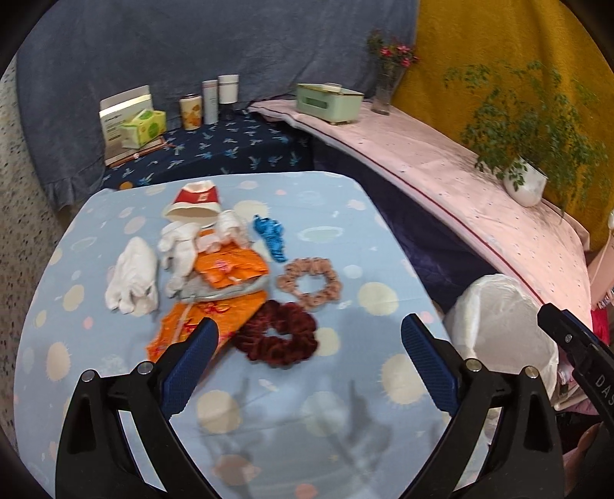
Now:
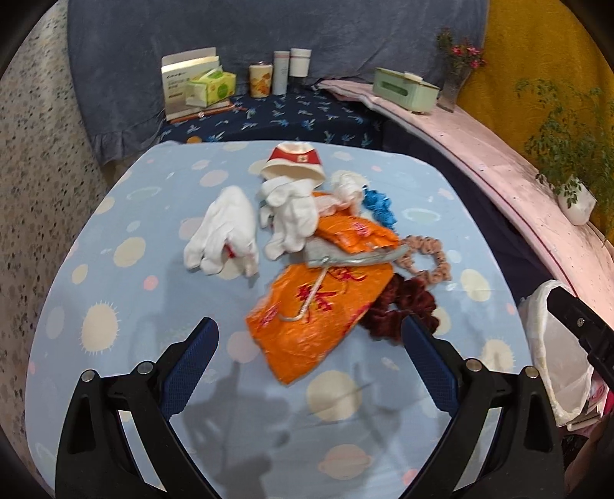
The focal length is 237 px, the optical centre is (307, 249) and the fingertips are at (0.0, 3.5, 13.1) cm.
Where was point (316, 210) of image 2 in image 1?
[195, 251]
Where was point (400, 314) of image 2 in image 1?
[265, 340]
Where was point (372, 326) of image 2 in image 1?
[246, 351]
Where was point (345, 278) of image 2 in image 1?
[211, 311]
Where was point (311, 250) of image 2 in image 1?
[184, 289]
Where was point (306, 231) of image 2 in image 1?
[182, 272]
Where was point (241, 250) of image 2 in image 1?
[140, 293]
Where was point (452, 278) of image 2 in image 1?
[340, 296]
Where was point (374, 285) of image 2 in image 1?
[237, 315]
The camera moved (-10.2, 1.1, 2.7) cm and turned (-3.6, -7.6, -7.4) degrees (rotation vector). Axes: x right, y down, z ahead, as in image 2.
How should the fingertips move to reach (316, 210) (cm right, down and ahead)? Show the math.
Match in image 1: (195, 251)
Lens distortion: too large to triangulate
Depth by eye ≈ 23.4 cm
Right of the camera = (x - centre x) × depth / focal length = (316 - 307) × 23.4 / 237 = 0.9 cm
Down from the camera = (y - centre y) × depth / focal length = (210 - 249) × 23.4 / 237 = -3.9 cm
From the fingertips = (right, down, depth) - fingertips = (0.9, -3.9, 23.4) - (0.0, 3.5, 13.1) = (0.9, -7.4, 10.3) cm
Between the fingers? no
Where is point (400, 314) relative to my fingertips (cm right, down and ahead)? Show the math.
Match in image 1: (265, 340)
Lens distortion: too large to triangulate
Depth by eye ≈ 19.2 cm
Right of the camera ≈ 8.2 cm
Down from the camera ≈ 5.8 cm
From the fingertips = (right, down, depth) - fingertips = (8.2, 5.8, 19.2) - (0.0, 3.5, 13.1) = (8.2, 2.3, 6.1) cm
Between the fingers? no
